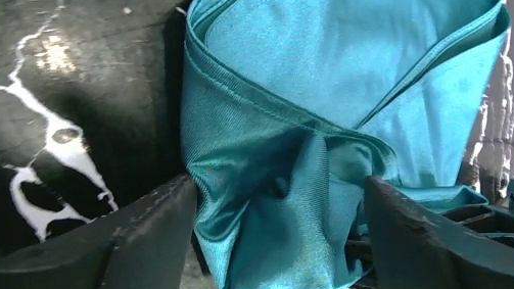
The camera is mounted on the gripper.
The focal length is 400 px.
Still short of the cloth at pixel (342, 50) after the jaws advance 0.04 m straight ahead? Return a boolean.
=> true
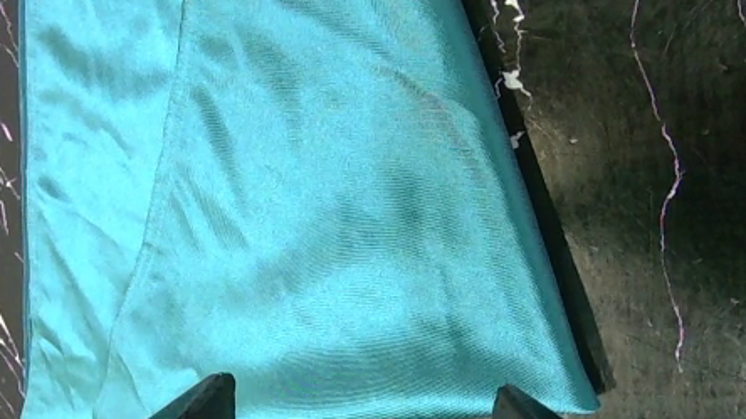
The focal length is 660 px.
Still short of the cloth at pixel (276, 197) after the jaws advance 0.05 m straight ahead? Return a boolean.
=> true
